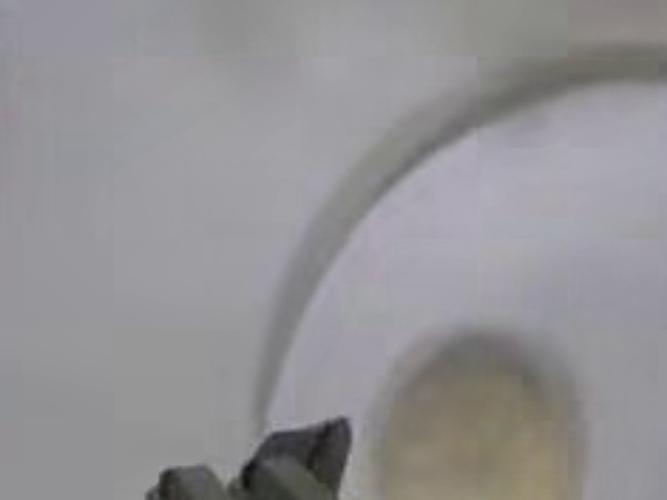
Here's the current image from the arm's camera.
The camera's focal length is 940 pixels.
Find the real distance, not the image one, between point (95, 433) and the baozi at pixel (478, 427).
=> approx 14.9 centimeters
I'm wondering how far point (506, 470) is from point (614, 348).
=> Somewhere around 6.5 centimeters.
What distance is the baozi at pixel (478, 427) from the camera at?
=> The depth is 37.1 centimeters.
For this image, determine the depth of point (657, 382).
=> It's about 37.0 centimeters away.
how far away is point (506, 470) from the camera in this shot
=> Approximately 36.9 centimeters.
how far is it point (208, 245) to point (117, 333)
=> Around 4.9 centimeters.
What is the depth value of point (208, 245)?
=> 39.2 centimeters or so.
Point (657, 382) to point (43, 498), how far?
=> approx 24.5 centimeters
